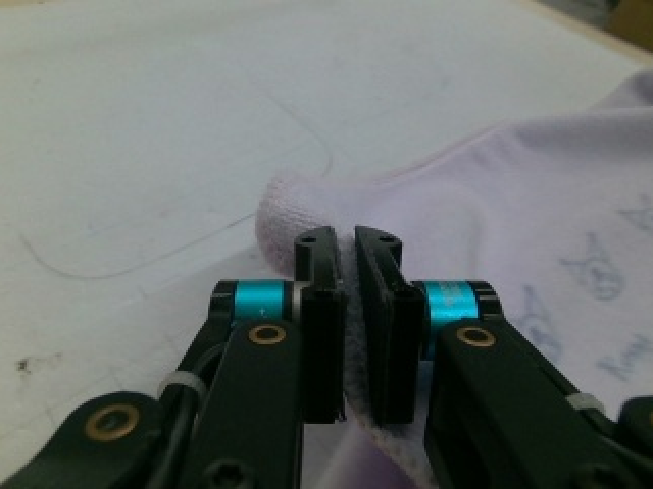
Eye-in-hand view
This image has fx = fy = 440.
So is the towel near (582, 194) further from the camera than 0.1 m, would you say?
Yes
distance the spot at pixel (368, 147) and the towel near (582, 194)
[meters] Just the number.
0.112
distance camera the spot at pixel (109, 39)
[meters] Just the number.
0.263
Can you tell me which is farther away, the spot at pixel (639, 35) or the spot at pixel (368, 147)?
spot at pixel (639, 35)
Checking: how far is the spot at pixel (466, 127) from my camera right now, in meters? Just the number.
0.273
